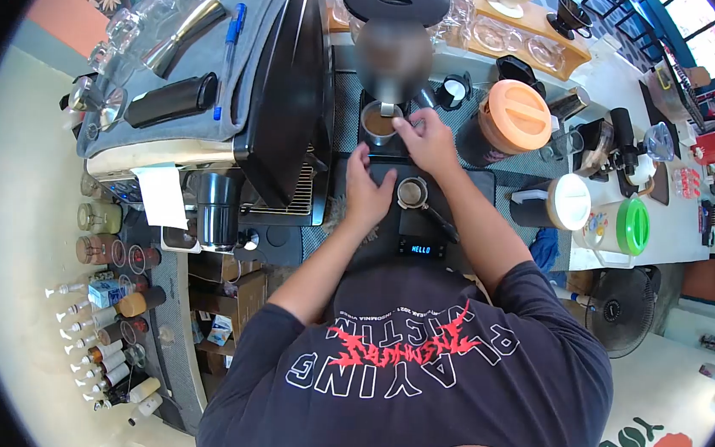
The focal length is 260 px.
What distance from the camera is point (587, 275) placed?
1.397 metres

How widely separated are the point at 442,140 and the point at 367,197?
177 millimetres

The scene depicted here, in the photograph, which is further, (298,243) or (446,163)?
(298,243)

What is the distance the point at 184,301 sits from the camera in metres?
0.725

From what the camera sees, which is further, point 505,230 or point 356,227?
point 356,227

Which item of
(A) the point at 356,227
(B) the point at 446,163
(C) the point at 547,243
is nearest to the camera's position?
(B) the point at 446,163

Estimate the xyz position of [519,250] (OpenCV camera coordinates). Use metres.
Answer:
(0.283, 0.048, 0.396)

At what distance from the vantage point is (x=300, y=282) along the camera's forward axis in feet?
1.435

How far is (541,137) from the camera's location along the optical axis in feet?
1.350

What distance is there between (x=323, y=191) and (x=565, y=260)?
79.9 cm

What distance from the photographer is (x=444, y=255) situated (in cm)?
64.5

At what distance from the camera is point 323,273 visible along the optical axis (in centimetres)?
45.2

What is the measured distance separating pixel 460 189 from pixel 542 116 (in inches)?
9.82

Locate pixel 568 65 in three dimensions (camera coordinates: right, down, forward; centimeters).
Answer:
(57.9, -43.9, 44.2)

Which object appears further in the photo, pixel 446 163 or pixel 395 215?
pixel 395 215

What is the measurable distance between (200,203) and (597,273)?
2.347 metres

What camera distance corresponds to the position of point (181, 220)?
0.225 metres

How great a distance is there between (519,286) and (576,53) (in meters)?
0.635

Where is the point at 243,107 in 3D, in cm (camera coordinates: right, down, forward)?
(-9.3, -9.3, 18.2)

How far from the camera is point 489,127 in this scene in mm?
443

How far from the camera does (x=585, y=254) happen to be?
0.650 metres

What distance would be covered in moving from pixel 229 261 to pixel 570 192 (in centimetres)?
127.2

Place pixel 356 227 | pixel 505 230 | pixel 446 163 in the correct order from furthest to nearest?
pixel 356 227
pixel 446 163
pixel 505 230
